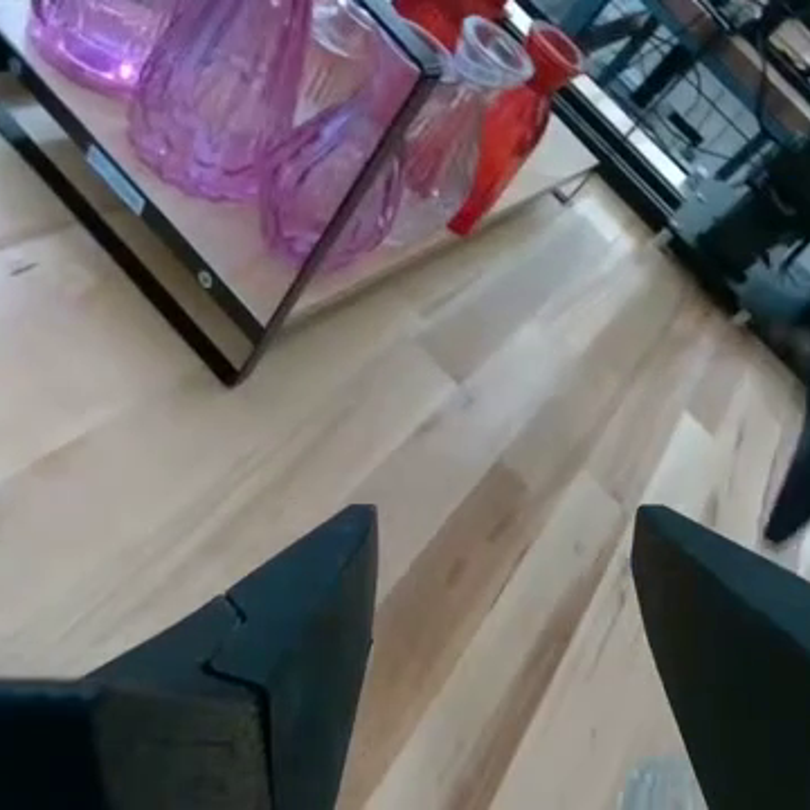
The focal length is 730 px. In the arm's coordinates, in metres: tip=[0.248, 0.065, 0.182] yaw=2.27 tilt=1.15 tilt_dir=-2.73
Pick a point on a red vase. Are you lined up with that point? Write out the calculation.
Red vase: at (518, 115)
Going straight down, the gripper lands at: (163, 807)
Gap right in the picture ≈ 0.071 m
Gap up in the picture ≈ 0.314 m
Picture right, in the arm's axes = (cos(yaw), sin(yaw)) = (cos(2.27), sin(2.27)) = (-0.644, 0.765)
Picture up, in the arm's axes = (-sin(yaw), cos(yaw)) = (-0.765, -0.644)
Move = gap right × picture right + gap up × picture up = 0.071 × (-0.644, 0.765) + 0.314 × (-0.765, -0.644) = (-0.286, -0.148) m
Target = tip + move = (0.248, 0.065) + (-0.286, -0.148) = (-0.038, -0.083) m
Length of the move = √((-0.286)² + (-0.148)²) = 0.322 m
Lined up (within 0.02 m)? 0.322 ≥ 0.02, so no
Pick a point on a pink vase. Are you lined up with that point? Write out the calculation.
Pink vase: at (327, 149)
Going straight down, the gripper lands at: (163, 807)
Gap right in the picture ≈ -0.022 m (as if seen from straight overhead; perspective puts the point's pixel right of the landing spot)
Gap up in the picture ≈ 0.208 m
Picture right, in the arm's axes = (cos(yaw), sin(yaw)) = (cos(2.27), sin(2.27)) = (-0.644, 0.765)
Picture up, in the arm's axes = (-sin(yaw), cos(yaw)) = (-0.765, -0.644)
Move = gap right × picture right + gap up × picture up = -0.022 × (-0.644, 0.765) + 0.208 × (-0.765, -0.644) = (-0.145, -0.151) m
Target = tip + move = (0.248, 0.065) + (-0.145, -0.151) = (0.103, -0.086) m
Length of the move = √((-0.145)² + (-0.151)²) = 0.209 m
Lined up (within 0.02 m)? 0.209 ≥ 0.02, so no
